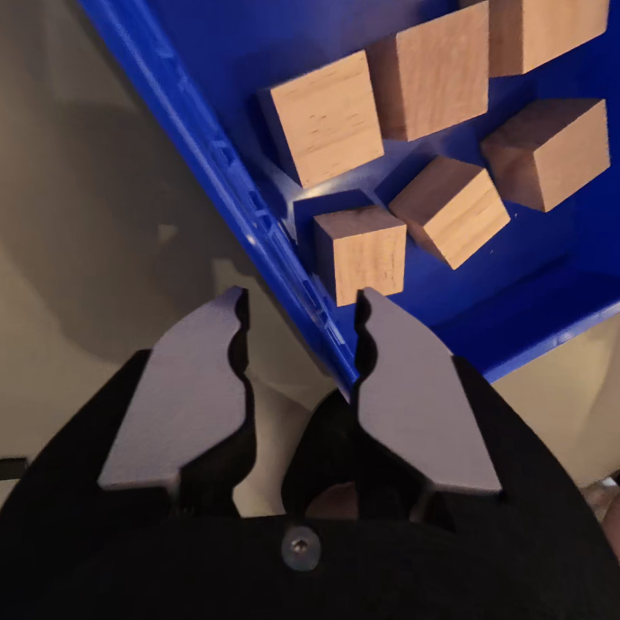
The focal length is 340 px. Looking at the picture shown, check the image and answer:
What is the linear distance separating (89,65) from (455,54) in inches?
5.81

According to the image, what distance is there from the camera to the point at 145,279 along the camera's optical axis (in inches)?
7.41

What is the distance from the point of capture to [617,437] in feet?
1.568

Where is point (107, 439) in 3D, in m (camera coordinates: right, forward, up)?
(-0.041, 0.068, -0.026)

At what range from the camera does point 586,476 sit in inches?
20.66

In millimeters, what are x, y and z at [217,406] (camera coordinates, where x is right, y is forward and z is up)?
(-21, 76, -22)

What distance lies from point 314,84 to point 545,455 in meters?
0.136

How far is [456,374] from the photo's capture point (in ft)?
0.288

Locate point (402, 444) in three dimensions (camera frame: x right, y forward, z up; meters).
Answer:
(0.019, 0.069, -0.027)

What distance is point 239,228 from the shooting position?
0.305 feet

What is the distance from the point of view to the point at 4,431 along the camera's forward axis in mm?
214

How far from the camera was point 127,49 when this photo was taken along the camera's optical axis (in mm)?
68

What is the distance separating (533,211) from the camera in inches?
9.23

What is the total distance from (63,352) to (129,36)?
18.7 centimetres

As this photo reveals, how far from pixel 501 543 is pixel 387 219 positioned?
5.85 inches

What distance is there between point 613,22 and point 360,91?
0.139 metres

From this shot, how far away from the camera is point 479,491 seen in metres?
0.062
